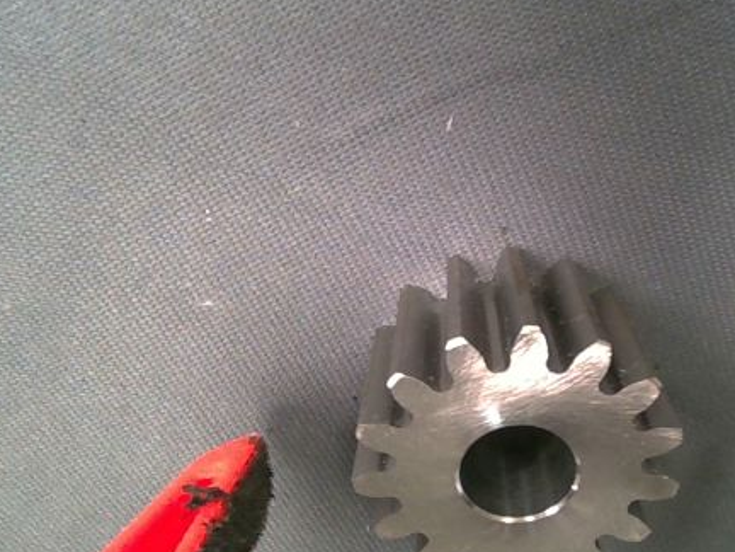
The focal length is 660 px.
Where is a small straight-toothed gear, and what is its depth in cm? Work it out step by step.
Position in the image: (475, 476)
Endpoints: (360, 407), (680, 429)
Apparent span = √((680 − 360)² + (429 − 407)²) = 321 px
Physical span ≈ 4.3 cm
Distance = focal length × physical span ÷ apparent span = 660 × 4.3 ÷ 321 = 8.8 cm
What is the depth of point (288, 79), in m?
0.088
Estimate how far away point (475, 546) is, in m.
0.094
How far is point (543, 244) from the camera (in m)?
0.099
